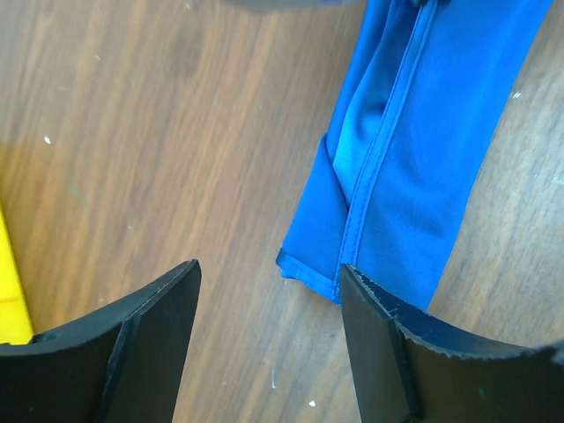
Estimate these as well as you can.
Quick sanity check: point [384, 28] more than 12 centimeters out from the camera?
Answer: yes
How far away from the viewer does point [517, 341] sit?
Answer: I'd estimate 16.7 centimeters.
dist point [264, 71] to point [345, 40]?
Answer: Roughly 5.5 centimeters in a straight line.
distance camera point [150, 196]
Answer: Roughly 25.8 centimeters.
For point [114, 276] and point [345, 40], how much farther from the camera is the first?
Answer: The gap is 6.3 centimeters.
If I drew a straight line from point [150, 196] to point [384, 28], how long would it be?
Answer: Somewhere around 19.3 centimeters.
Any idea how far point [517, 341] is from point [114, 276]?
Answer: Roughly 27.0 centimeters in a straight line.
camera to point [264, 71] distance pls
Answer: I'd estimate 22.6 centimeters.
